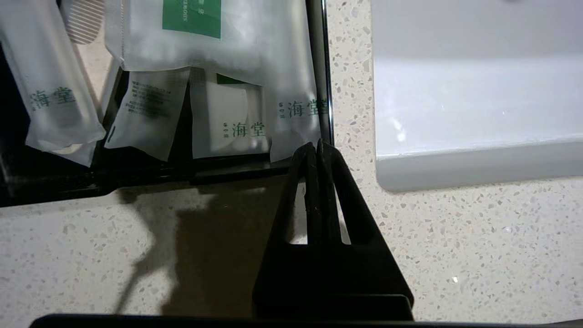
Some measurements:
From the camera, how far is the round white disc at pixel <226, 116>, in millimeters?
180 millimeters.
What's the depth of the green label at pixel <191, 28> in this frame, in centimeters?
14.9 centimeters.
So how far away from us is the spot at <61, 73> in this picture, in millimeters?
159 millimeters.
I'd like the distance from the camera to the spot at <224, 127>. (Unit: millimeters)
181 millimeters.
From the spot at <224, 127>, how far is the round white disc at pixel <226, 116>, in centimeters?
0.7 centimeters.
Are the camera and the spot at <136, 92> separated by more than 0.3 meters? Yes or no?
No.
